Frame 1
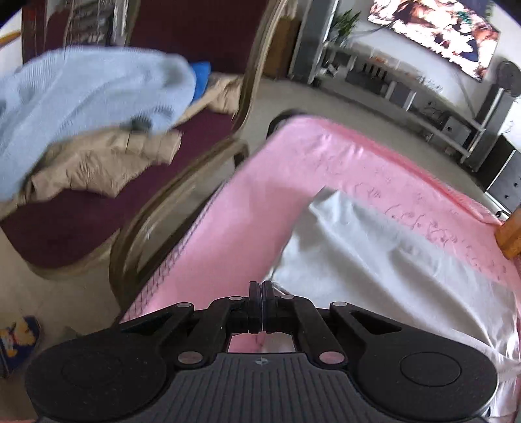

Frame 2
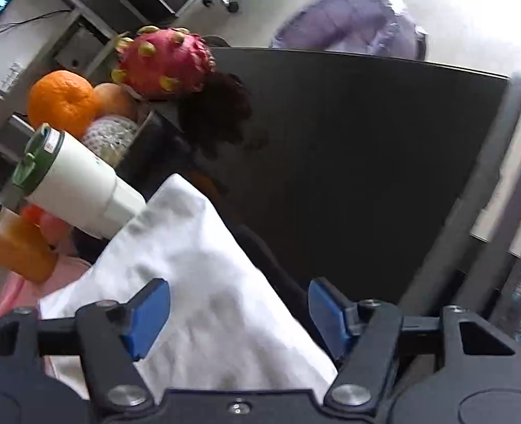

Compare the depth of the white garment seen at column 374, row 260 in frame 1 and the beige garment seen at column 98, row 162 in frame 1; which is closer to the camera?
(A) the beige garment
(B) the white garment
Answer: (A) the beige garment
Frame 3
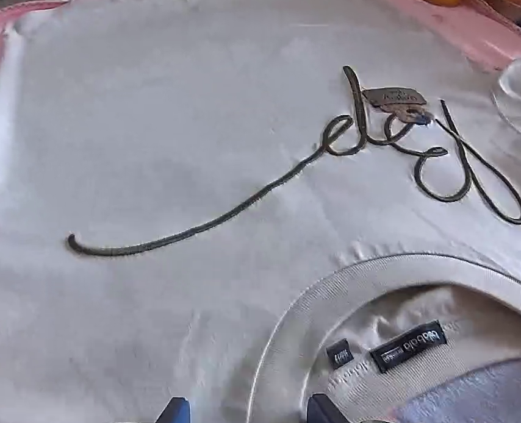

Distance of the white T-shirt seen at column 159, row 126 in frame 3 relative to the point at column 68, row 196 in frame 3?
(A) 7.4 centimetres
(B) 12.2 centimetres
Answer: (A) 7.4 centimetres
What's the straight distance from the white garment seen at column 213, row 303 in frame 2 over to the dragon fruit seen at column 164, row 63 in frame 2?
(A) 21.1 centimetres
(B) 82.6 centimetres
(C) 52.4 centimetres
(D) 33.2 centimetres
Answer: (D) 33.2 centimetres
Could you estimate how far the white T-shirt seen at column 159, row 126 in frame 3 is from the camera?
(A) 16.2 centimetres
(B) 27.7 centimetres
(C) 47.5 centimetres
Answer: (B) 27.7 centimetres
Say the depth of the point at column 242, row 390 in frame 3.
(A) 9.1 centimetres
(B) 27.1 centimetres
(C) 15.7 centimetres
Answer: (C) 15.7 centimetres
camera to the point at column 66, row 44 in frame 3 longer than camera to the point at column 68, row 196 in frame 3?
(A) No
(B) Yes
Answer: (B) Yes
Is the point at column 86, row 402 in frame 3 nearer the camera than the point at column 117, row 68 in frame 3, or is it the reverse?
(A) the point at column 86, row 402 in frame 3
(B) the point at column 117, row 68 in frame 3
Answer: (A) the point at column 86, row 402 in frame 3
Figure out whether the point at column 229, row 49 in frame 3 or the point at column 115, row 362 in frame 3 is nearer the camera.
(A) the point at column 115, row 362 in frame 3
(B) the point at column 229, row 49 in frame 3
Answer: (A) the point at column 115, row 362 in frame 3
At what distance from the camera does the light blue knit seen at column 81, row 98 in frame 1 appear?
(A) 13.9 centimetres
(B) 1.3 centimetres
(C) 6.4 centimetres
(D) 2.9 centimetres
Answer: (A) 13.9 centimetres
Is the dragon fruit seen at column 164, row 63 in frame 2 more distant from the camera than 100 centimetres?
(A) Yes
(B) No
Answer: (B) No
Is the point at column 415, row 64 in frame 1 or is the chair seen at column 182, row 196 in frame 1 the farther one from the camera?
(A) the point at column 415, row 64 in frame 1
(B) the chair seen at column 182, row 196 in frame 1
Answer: (A) the point at column 415, row 64 in frame 1
